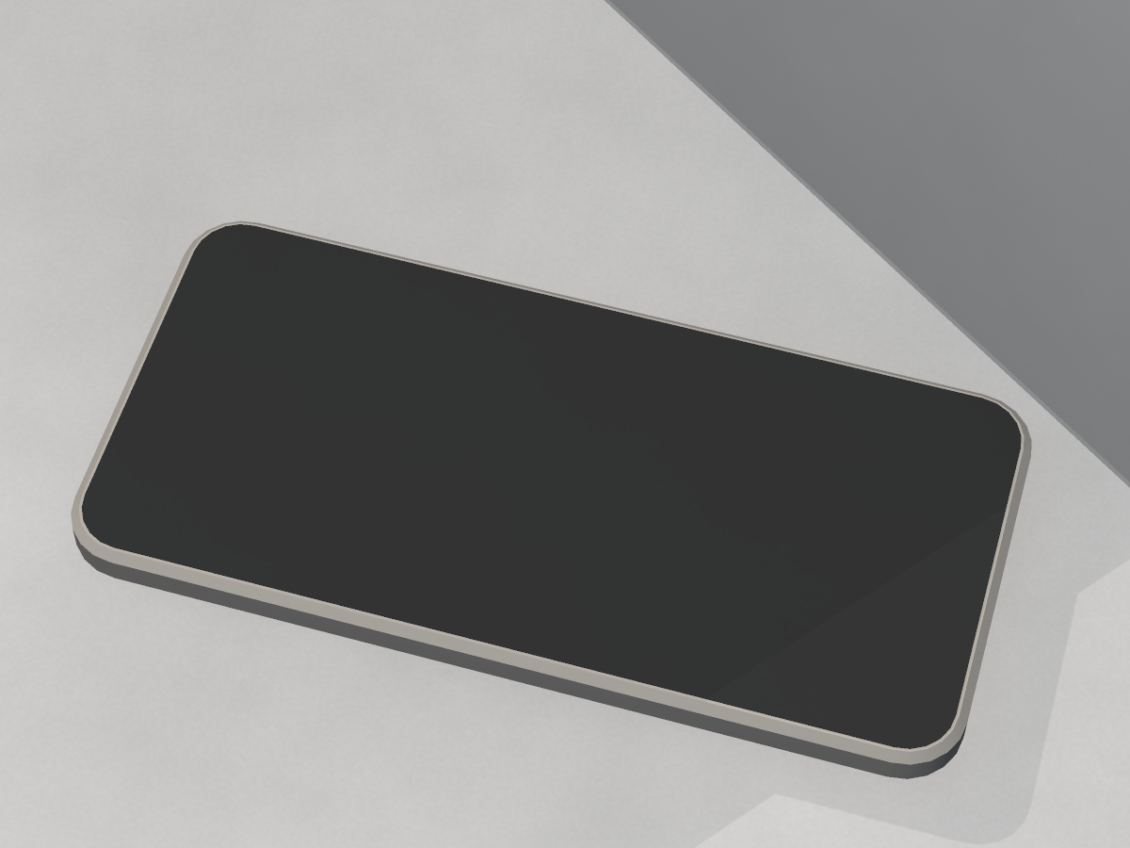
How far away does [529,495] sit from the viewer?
494 mm

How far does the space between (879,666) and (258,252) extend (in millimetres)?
134

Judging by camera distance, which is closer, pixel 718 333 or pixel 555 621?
pixel 555 621

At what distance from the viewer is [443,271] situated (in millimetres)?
520

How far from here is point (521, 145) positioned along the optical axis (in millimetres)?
546

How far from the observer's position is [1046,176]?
0.96m

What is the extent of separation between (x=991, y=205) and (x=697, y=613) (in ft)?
1.79

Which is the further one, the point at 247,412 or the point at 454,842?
the point at 247,412

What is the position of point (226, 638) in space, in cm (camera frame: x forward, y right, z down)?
(48.8, -5.6, 3.5)

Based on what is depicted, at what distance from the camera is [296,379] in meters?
0.51

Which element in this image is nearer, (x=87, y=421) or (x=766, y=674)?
(x=766, y=674)

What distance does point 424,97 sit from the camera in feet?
1.81

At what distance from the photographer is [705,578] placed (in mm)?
485

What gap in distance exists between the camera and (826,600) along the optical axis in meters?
0.48

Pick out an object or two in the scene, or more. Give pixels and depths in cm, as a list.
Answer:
- phone [563,496]: 49.4 cm

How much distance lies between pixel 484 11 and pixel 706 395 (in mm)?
102

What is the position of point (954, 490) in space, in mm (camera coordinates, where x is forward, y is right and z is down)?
(495, 65, 11)

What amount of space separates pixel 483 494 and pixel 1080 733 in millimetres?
106
